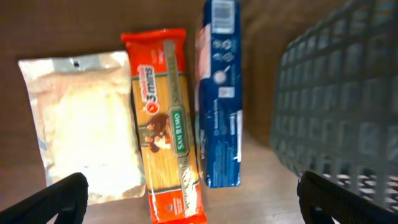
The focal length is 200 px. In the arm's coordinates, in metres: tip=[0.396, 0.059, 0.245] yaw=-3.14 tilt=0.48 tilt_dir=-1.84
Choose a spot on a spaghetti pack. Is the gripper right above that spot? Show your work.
Spaghetti pack: pixel (168, 124)
Spot straight below the gripper: (178, 133)
Gap right in the image ≈ -0.016 m
Gap up in the image ≈ 0.014 m
Image right, in the arm's axes = (cos(yaw), sin(yaw)) = (cos(-3.14), sin(-3.14)) = (-1.000, -0.002)
Image up, in the arm's axes = (-sin(yaw), cos(yaw)) = (0.002, -1.000)
Move = gap right × image right + gap up × image up = -0.016 × (-1.000, -0.002) + 0.014 × (0.002, -1.000) = (0.016, -0.014) m
Target = tip + move = (0.396, 0.059) + (0.016, -0.014) = (0.412, 0.045) m
Distance to move = √(0.016² + (-0.014)²) = 0.021 m
Lined up (within 0.02 m)? 0.021 ≥ 0.02, so no
